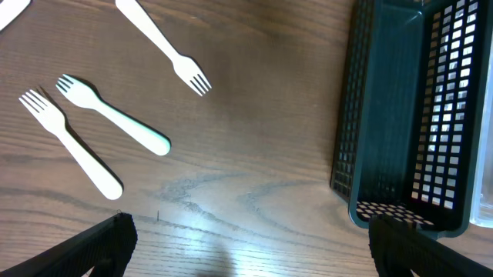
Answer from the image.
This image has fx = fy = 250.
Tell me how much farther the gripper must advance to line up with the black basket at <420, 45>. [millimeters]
291
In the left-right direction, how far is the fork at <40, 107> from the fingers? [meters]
left 0.25
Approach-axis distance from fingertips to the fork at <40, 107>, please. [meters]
0.22
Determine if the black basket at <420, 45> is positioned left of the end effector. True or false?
false
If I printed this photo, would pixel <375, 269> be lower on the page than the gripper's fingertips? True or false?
true
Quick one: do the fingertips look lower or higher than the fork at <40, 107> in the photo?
lower
